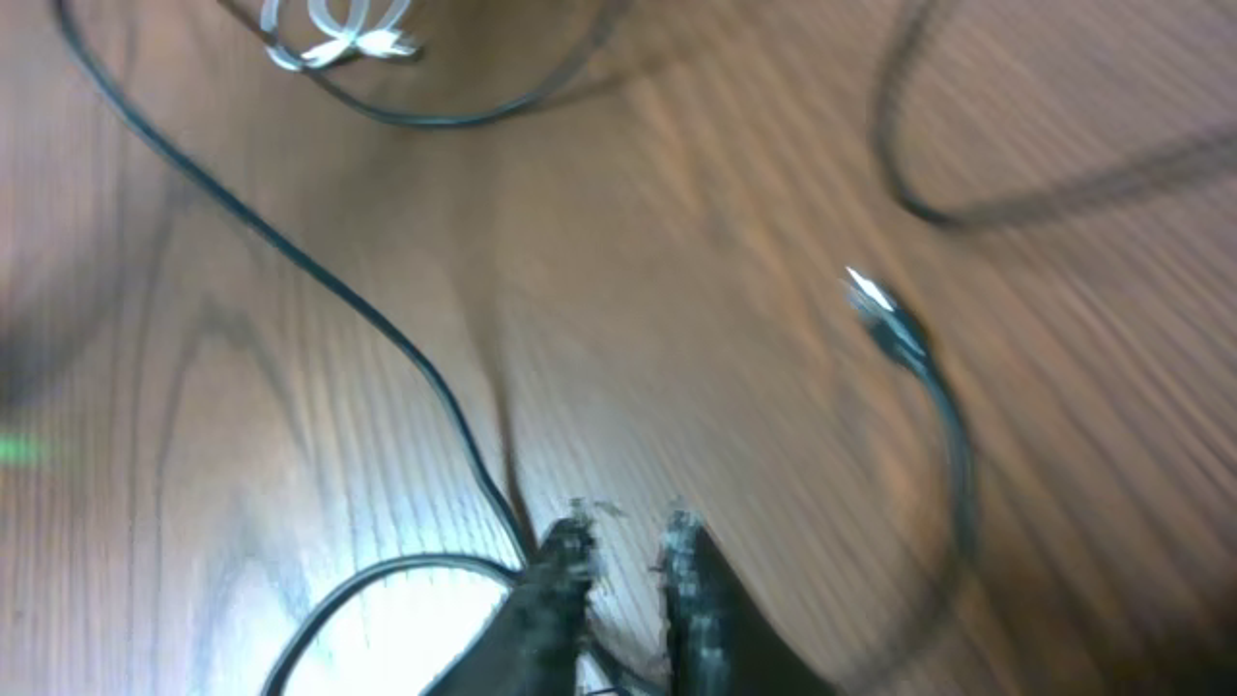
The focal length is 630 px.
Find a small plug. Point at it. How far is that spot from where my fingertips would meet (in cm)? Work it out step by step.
Where the fingertips would meet: at (611, 575), depth ≈ 9.5 cm
Small plug: at (895, 327), depth ≈ 21.1 cm
Forward = object depth - fingertip depth = 21.1 - 9.5 = 11.6 cm
Right of the fingertips ≈ 9.6 cm
Down from the fingertips ≈ -4.1 cm
Straight-line distance = √(forward² + right² + down²) = √(11.6² + 9.6² + (-4.1)²) = 15.6 cm
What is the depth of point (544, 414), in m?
0.23
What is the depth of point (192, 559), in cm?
24.7
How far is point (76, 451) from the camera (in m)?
0.28
